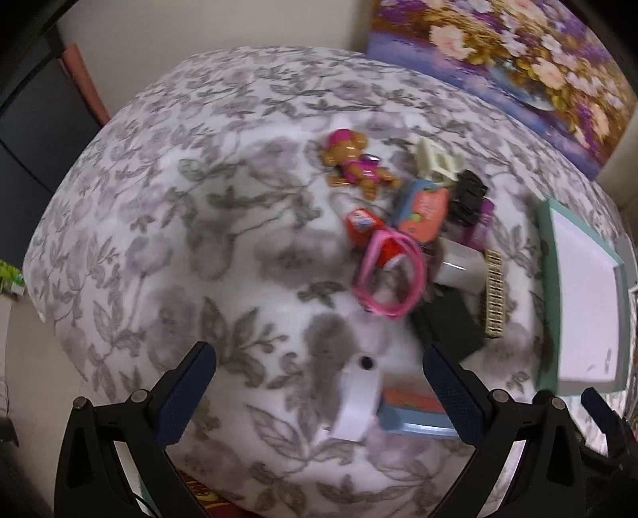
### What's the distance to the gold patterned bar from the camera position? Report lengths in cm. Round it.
About 17 centimeters from the camera.

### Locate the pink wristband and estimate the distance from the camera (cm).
(389, 279), 19 centimeters

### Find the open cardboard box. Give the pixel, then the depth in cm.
I'd need a view that shows the open cardboard box, and this one doesn't.

